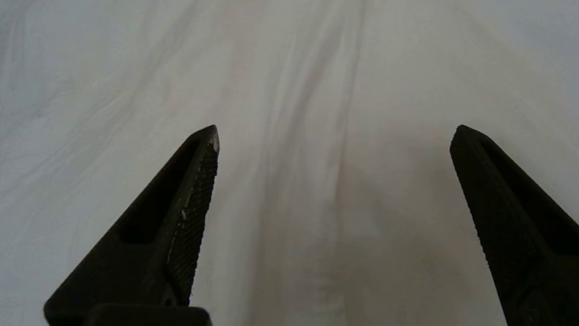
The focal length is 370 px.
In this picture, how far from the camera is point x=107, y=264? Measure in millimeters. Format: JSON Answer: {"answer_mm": 76}
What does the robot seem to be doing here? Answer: It seems to be reaching toward a creased cloth with its gripper open, perhaps to grasp or straighten it.
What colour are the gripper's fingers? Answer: Black
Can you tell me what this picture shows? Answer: Two gripper fingers are held apart over a pale, wrinkled sheet of fabric that fills the view.
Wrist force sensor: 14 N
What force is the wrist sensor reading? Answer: 14 N
